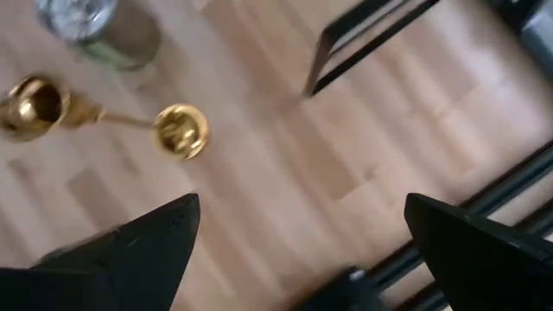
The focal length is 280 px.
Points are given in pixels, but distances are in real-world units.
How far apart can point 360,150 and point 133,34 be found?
0.28 meters

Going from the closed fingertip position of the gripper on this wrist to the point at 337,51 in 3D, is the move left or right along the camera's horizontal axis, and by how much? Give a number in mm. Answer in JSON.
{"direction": "right", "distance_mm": 25}

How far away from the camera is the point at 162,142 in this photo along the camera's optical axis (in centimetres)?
32.8

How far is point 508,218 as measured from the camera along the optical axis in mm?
324

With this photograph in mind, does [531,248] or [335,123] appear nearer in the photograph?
[531,248]

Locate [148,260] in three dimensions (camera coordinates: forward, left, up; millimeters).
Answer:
(71, 34, -26)

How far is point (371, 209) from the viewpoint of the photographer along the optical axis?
0.34 metres

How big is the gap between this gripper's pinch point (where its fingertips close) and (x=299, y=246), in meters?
0.25

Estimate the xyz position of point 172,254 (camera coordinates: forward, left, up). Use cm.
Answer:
(8.4, 3.3, -2.9)

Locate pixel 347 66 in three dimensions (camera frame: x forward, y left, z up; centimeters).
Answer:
(33.7, -7.8, 11.0)

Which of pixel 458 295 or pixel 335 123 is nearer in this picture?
pixel 458 295

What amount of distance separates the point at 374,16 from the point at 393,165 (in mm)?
210

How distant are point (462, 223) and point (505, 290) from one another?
0.060 ft

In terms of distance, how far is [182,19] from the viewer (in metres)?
0.34

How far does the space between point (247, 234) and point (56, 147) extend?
269mm

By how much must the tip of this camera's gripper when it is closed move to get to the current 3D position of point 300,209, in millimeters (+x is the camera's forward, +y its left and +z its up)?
(231, -10, -45)

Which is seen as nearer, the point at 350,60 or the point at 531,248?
the point at 531,248

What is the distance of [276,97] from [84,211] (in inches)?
11.13

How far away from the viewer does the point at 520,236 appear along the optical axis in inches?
2.74

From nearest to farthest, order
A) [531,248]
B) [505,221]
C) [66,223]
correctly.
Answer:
[531,248]
[505,221]
[66,223]

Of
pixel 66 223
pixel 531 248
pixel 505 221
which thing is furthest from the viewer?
pixel 66 223

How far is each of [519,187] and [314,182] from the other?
240 millimetres

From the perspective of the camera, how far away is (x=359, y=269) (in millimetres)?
336

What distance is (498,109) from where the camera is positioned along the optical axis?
329mm

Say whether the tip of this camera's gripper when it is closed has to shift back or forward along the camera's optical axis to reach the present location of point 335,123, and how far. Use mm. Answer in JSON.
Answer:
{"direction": "forward", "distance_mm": 229}

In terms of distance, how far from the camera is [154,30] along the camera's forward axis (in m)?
0.33

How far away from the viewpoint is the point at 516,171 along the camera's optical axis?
328 millimetres
